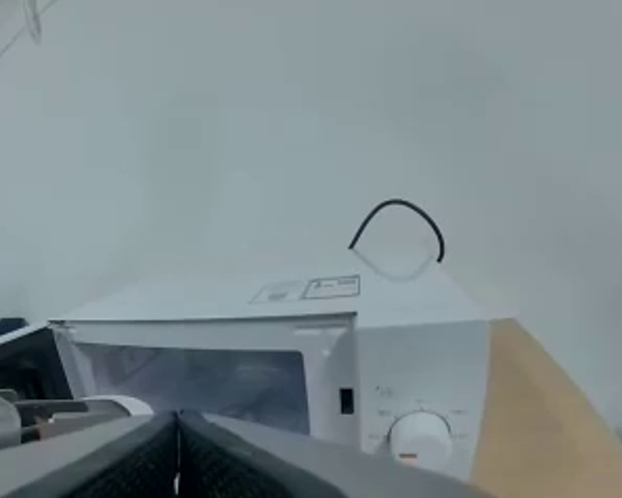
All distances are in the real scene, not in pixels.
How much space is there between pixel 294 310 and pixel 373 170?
56.8 centimetres

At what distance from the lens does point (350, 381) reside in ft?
0.737

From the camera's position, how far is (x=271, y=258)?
0.801 meters

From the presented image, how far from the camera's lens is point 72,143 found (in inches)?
32.14

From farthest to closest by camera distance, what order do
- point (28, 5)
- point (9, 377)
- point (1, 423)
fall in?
point (28, 5), point (9, 377), point (1, 423)

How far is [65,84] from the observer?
2.559 feet

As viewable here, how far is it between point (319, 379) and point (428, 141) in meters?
0.632

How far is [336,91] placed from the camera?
0.712 metres

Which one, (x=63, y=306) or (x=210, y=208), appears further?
(x=63, y=306)

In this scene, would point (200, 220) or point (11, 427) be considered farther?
point (200, 220)

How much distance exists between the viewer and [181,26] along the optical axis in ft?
2.346

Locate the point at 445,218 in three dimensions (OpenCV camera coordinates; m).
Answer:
(0.298, -0.065, 0.734)

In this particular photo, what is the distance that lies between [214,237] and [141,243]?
250 mm

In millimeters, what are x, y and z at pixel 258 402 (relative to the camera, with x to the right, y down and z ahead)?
(-65, 227, 441)

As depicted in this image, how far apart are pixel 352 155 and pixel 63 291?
43.11 inches

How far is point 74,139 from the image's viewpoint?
2.661 feet

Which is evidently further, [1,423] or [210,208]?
[210,208]

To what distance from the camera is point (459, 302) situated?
210 mm

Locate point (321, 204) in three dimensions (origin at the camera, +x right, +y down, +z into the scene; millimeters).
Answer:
(26, -104, 761)

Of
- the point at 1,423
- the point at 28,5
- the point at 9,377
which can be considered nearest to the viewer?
the point at 1,423

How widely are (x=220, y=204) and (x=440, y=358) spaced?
0.703m

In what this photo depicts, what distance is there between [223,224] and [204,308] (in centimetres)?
56.5

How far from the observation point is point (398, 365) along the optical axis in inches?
7.36
